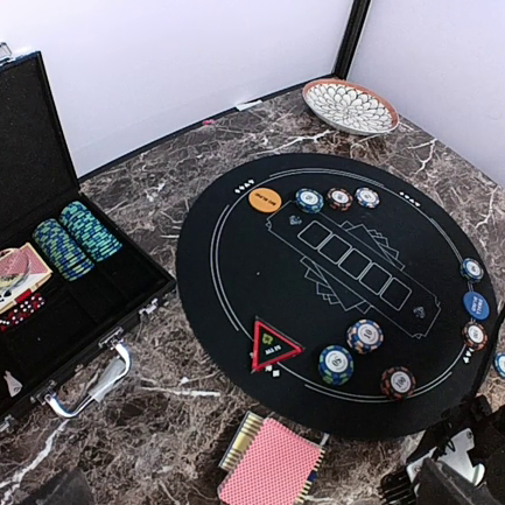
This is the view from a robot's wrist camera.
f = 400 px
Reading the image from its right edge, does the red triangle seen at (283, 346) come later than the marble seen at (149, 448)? No
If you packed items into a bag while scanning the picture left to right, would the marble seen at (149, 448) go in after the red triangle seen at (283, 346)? No
